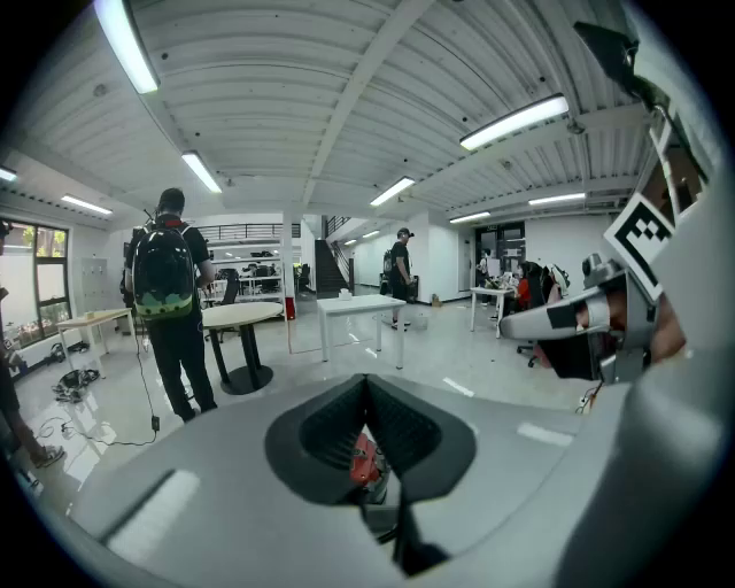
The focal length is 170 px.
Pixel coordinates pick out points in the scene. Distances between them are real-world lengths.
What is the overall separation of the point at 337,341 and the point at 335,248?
4.553 m

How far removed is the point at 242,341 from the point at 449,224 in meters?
5.655

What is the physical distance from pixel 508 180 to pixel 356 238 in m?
4.956

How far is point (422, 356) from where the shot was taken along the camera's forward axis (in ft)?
6.413

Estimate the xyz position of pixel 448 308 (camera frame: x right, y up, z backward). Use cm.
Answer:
(218.5, -34.1, -431.4)

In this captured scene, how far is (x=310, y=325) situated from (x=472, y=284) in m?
5.586

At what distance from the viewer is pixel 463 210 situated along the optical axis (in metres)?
4.100

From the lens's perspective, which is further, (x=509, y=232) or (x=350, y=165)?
(x=509, y=232)

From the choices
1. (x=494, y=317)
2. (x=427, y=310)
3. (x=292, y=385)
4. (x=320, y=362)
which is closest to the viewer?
(x=292, y=385)

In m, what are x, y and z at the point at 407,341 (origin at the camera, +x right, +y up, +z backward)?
(0.595, -0.661, -2.397)

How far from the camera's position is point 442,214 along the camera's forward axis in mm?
4627

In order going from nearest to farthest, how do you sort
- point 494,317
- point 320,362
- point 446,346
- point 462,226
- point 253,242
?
point 320,362 < point 446,346 < point 494,317 < point 253,242 < point 462,226

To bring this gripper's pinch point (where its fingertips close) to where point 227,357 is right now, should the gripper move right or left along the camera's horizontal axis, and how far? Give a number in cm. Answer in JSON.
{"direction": "left", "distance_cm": 174.7}

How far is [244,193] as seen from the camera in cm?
274.0

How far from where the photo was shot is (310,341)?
2.411m

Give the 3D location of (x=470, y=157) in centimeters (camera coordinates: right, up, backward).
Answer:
(152.6, 200.6, -191.2)

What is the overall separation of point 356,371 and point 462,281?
16.645 ft

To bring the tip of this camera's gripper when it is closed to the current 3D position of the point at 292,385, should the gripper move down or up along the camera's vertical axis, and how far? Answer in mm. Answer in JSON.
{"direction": "down", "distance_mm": 763}

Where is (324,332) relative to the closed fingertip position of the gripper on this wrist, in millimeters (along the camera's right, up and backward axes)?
(-448, -346, -1711)

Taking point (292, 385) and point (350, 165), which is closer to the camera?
point (292, 385)

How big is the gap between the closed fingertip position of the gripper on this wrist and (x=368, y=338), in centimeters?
251.1

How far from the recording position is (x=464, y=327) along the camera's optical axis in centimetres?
281.8

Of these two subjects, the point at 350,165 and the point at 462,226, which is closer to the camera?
the point at 350,165

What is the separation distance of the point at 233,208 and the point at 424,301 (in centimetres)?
526.7

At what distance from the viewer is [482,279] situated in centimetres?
277.1

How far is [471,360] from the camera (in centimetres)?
177.5

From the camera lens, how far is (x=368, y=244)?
6.260m
